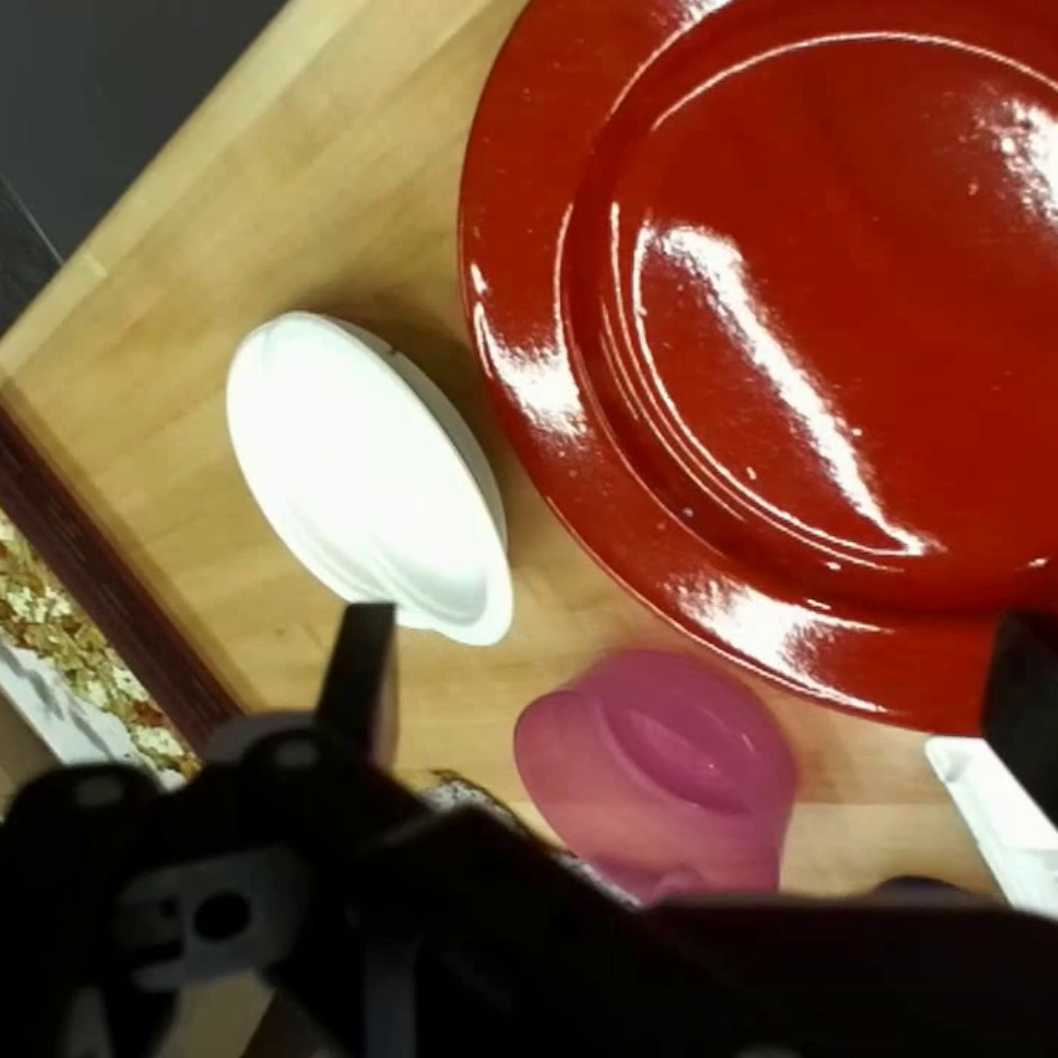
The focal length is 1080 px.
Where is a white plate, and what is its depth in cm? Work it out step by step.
Location: (369, 479)
Opposite edges: (254, 332), (499, 638)
Size in pixels = √((499 - 254)² + (638 - 332)²) = 392 px
Physical size ≈ 16.3 cm
Distance = focal length × physical size / size in pixels = 1080 × 16.3 / 392 = 44.9 cm
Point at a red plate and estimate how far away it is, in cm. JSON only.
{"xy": [949, 276], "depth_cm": 28.0}
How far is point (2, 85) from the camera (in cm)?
192.8
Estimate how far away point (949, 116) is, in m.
0.26
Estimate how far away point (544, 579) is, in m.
0.45
